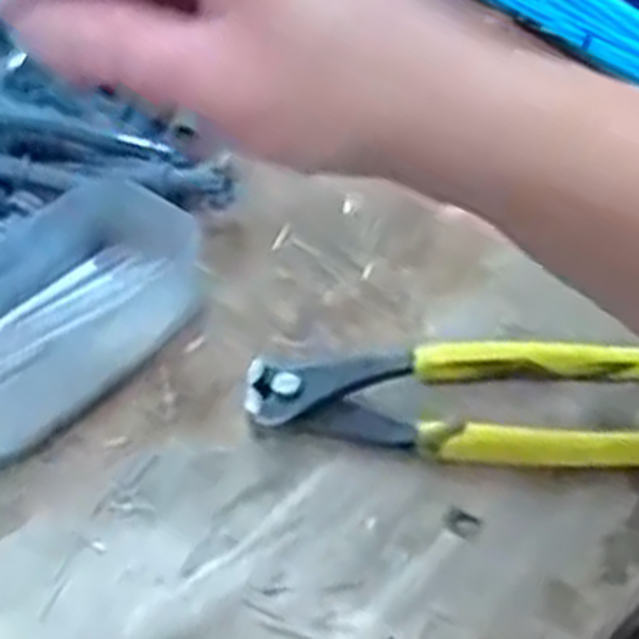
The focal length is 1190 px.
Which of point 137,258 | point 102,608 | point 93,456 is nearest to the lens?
point 102,608

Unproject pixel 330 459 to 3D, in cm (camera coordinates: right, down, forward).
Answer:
(0.4, 4.9, 42.5)

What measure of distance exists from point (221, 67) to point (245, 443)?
182 millimetres

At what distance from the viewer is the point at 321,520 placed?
41.1 centimetres

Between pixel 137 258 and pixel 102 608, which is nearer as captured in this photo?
pixel 102 608

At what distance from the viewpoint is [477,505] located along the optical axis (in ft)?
1.357

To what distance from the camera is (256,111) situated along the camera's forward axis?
283mm

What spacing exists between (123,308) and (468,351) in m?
0.133

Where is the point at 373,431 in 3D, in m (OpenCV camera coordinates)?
(0.019, 0.039, 0.429)

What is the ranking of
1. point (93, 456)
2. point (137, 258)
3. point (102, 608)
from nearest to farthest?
1. point (102, 608)
2. point (93, 456)
3. point (137, 258)

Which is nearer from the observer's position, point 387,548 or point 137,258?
point 387,548

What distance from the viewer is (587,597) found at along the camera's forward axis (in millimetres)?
388

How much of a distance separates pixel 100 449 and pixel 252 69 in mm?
195

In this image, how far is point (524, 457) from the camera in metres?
0.418

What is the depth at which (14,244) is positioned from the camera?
474 millimetres

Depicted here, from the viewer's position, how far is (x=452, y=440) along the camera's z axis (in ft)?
1.372

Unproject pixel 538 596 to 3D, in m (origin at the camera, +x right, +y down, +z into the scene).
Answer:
(0.070, 0.087, 0.390)

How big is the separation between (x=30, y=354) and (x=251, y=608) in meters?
0.129

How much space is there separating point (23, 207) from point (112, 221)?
0.122ft

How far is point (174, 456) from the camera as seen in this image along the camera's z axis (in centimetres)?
42.5

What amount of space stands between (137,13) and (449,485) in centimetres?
20.8

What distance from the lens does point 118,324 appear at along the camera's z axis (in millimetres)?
457
